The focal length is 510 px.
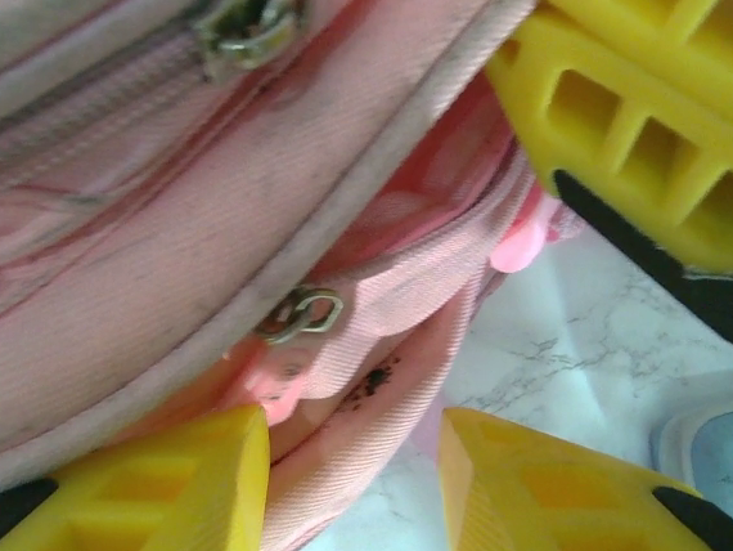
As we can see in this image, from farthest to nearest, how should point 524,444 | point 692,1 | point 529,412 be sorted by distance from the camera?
point 529,412, point 524,444, point 692,1

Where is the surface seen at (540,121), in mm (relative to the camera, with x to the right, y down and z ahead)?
(28, -24, 80)

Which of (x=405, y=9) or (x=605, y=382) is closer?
(x=405, y=9)

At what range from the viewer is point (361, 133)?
0.237 feet

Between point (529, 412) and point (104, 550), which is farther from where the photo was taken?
point (529, 412)

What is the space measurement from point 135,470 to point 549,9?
0.287ft

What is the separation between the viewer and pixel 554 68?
2.94 inches

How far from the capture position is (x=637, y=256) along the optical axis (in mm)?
79

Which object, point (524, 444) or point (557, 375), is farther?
point (557, 375)

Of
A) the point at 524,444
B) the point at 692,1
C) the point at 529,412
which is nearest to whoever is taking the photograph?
the point at 692,1

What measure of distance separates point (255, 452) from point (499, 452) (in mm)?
39

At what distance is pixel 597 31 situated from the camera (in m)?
0.067

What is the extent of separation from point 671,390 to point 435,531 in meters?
0.177

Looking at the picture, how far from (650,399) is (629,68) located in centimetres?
28.6

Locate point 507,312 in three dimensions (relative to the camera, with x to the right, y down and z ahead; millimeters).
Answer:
(77, 20, 278)

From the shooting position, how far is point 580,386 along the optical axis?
28.4 cm

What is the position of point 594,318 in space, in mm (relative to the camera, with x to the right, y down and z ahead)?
(135, 25, 300)

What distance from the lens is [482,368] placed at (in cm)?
26.3

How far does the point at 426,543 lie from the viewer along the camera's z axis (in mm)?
229

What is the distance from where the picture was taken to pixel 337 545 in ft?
0.704

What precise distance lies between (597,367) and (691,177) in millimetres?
251

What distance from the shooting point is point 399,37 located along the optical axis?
7.2 centimetres

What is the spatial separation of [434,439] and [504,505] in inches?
7.44
